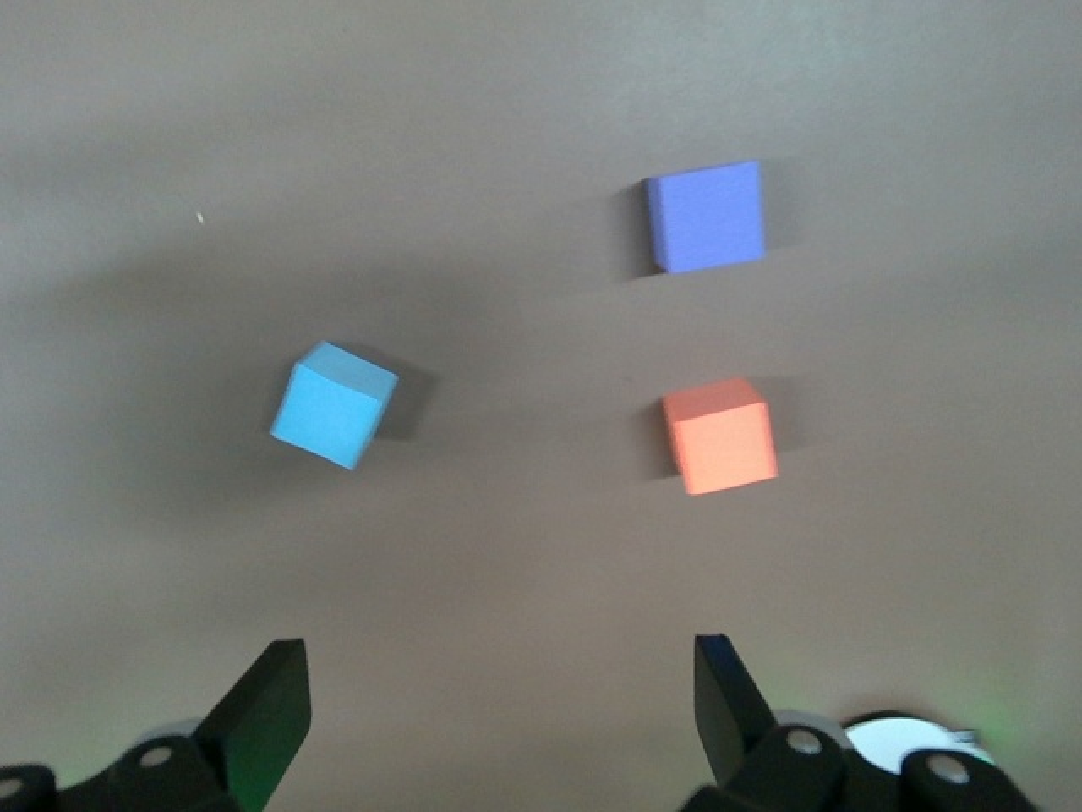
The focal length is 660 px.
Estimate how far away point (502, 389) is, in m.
0.518
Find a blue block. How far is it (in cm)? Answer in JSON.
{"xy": [333, 403], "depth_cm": 44.6}
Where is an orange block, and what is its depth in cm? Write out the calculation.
Pixel: (719, 435)
Opposite edges: (709, 385), (732, 486)
Span in the image = √((732 - 709)² + (486 - 385)²) = 104 px
True span ≈ 7.9 cm
Distance from the camera = focal length · true span / span in the image = 660 · 7.9 / 104 = 50.1 cm
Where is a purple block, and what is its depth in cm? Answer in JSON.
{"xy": [707, 217], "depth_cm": 41.1}
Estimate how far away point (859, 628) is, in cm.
59.5
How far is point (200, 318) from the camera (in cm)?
50.1
